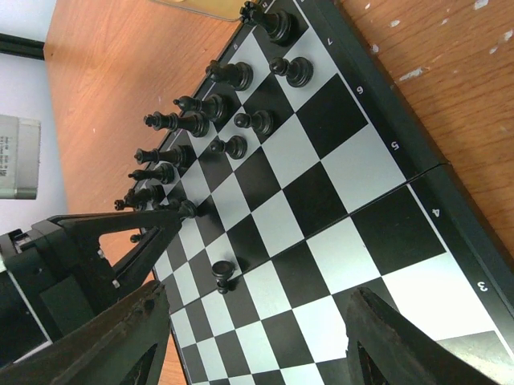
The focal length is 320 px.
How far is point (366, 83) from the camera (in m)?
0.145
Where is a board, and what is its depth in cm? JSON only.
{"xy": [341, 202], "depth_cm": 15.9}
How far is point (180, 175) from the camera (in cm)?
26.7
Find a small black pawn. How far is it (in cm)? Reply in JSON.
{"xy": [299, 70], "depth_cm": 16.2}
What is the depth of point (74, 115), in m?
0.538
